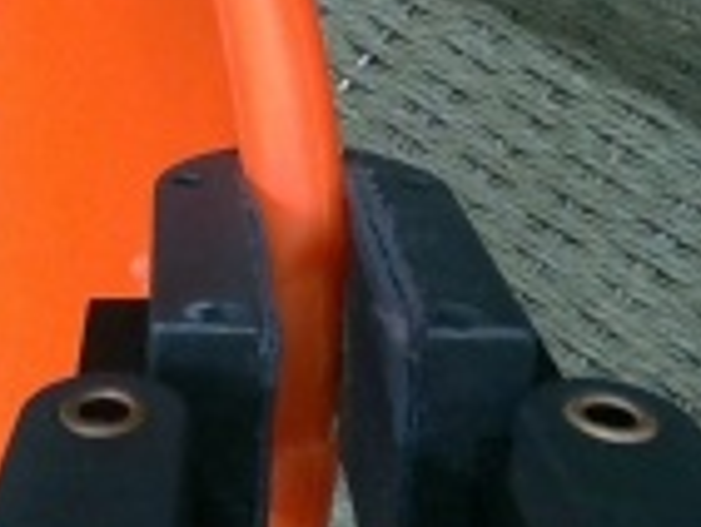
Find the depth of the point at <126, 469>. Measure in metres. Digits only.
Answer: 0.064
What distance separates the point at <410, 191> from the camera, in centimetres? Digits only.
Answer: 9.6
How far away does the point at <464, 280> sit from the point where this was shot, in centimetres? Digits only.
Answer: 8.2
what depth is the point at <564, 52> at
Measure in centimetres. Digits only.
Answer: 33.4
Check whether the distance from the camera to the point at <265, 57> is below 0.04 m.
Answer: no
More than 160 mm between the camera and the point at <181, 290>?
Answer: no
